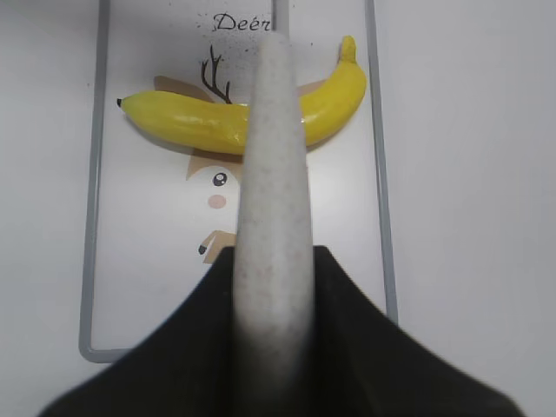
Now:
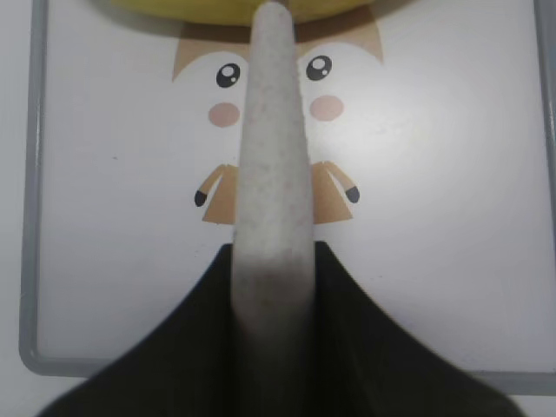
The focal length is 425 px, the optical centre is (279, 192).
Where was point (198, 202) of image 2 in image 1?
[201, 252]
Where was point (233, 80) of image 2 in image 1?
[222, 182]
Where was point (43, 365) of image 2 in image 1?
[95, 355]
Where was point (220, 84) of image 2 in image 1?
[215, 184]
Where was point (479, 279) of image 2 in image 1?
hidden
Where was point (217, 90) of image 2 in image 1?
[213, 187]
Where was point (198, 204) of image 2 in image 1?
[201, 253]
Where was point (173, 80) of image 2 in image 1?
[186, 179]
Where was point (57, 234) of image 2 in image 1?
[107, 270]
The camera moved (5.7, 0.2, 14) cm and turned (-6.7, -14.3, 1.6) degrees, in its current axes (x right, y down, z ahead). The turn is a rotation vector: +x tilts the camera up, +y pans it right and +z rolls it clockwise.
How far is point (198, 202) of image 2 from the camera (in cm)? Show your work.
In image 1: (201, 252)
Lens distortion: small
Without the rotation = (201, 252) rotated by (6.7, 14.3, -1.6) degrees = (309, 202)
Parallax in x = 309 - 198 = 111 px
Pixels from centre = 309 - 279 = 30 px
Depth = (focal length * move right - pixels from centre * move ahead) / parallax = (425 * 5.7 - 30 * 14) / 111 = (2422.5 - 420) / 111 = 2002.5 / 111 = 18.0 cm
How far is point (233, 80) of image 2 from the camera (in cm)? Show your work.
In image 1: (222, 182)
Lens distortion: small
Without the rotation = (222, 182) rotated by (6.7, 14.3, -1.6) degrees = (328, 132)
Parallax in x = 328 - 233 = 95 px
Pixels from centre = 328 - 279 = 49 px
Depth = (focal length * move right - pixels from centre * move ahead) / parallax = (425 * 5.7 - 49 * 14) / 95 = (2422.5 - 686) / 95 = 1736.5 / 95 = 18.3 cm
